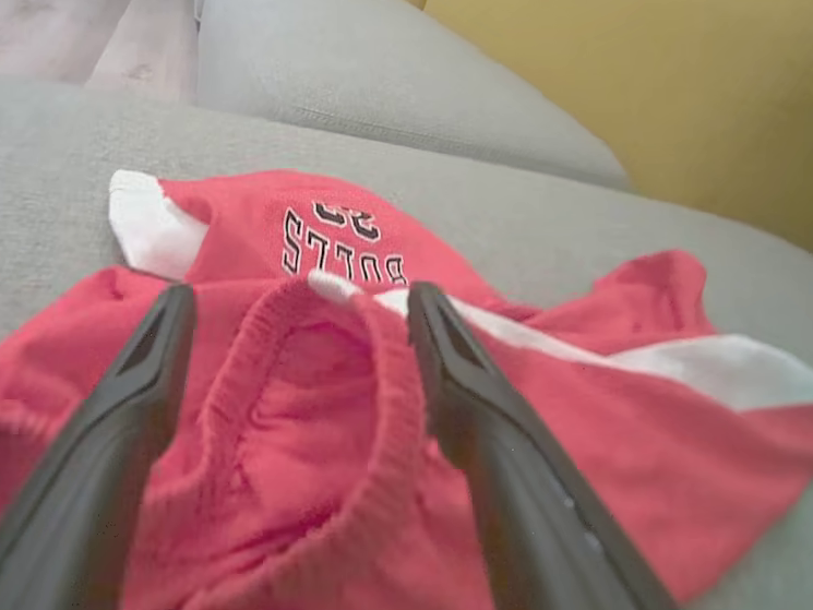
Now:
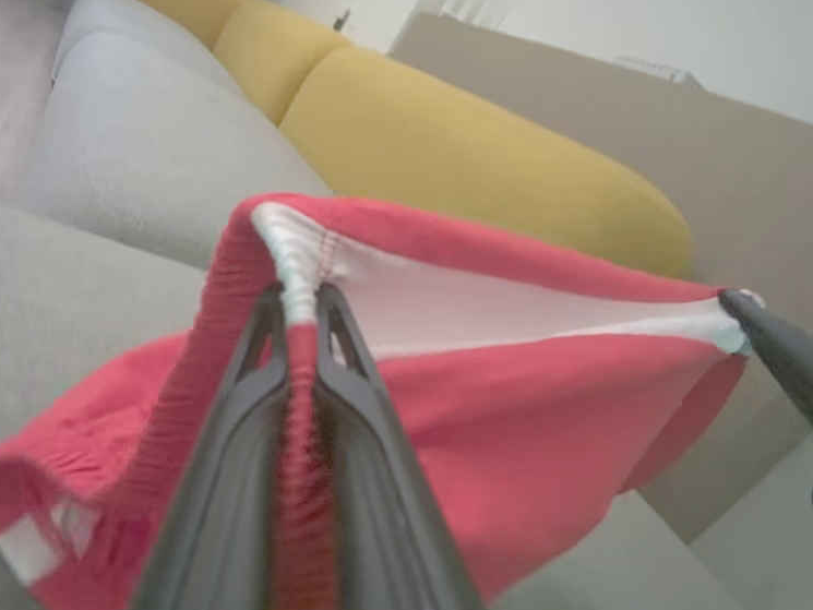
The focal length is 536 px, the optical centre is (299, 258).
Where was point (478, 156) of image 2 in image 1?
out of view
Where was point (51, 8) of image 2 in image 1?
out of view
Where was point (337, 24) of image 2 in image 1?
out of view
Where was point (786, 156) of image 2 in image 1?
out of view
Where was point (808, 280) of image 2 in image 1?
out of view
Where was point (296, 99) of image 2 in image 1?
out of view
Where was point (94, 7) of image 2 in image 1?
out of view
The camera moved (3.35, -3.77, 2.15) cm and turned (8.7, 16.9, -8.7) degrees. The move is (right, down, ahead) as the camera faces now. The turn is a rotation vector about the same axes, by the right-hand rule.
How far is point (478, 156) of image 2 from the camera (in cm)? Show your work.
Match in image 1: out of view, so can't triangulate
Estimated depth: about 93.5 cm
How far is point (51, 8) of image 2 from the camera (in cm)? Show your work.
Match in image 1: out of view, so can't triangulate
Estimated depth: about 306.6 cm
